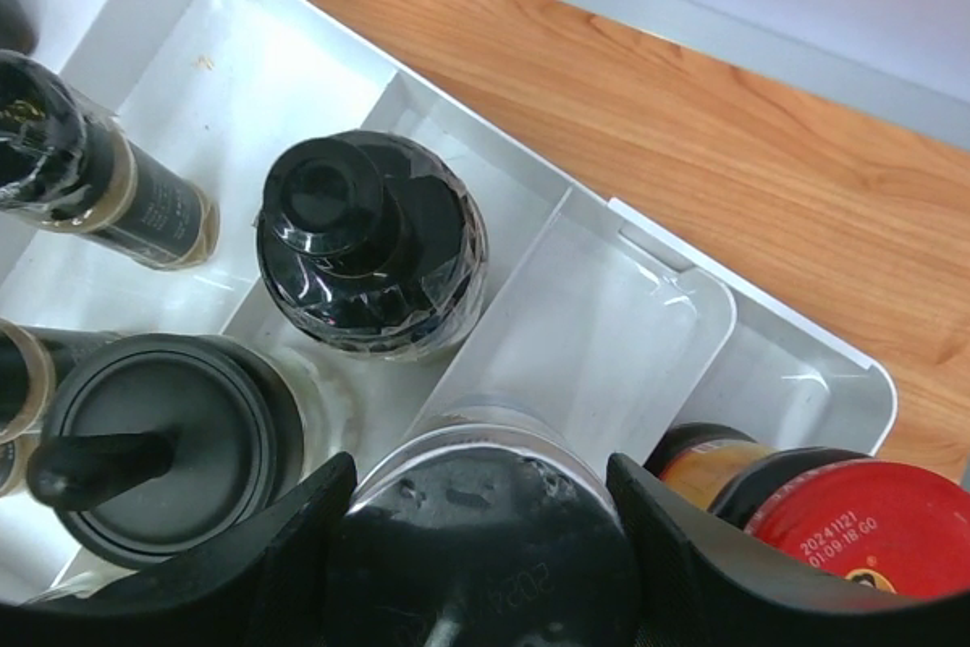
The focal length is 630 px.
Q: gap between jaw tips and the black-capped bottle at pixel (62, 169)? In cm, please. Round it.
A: 14 cm
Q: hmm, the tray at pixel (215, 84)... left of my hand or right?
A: Left
